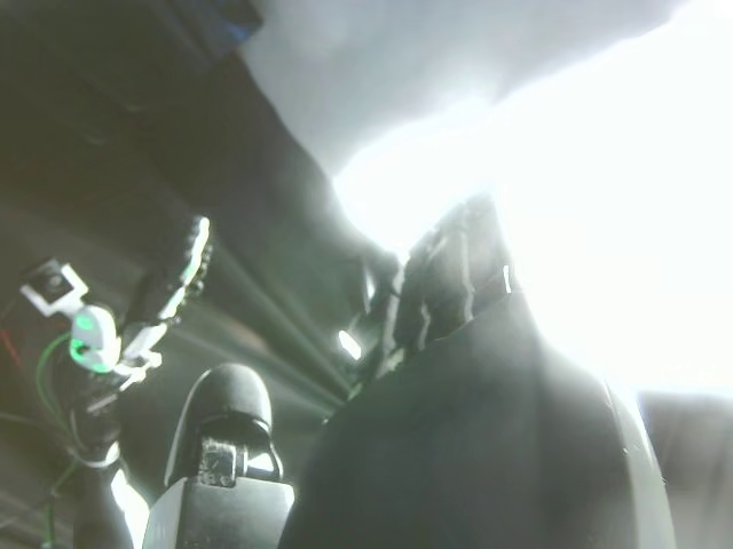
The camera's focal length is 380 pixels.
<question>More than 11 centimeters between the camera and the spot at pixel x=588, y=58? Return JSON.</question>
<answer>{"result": true}</answer>
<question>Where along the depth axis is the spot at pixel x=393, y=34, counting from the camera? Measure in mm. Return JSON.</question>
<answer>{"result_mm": 345}</answer>
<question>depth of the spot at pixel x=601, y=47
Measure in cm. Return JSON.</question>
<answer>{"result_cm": 26.4}</answer>
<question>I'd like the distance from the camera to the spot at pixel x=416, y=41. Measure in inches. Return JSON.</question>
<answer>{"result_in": 13.3}</answer>
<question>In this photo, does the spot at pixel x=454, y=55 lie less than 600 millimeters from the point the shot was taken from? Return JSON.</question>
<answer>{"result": true}</answer>
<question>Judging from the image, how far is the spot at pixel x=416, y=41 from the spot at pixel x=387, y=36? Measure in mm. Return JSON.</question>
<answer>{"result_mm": 31}</answer>
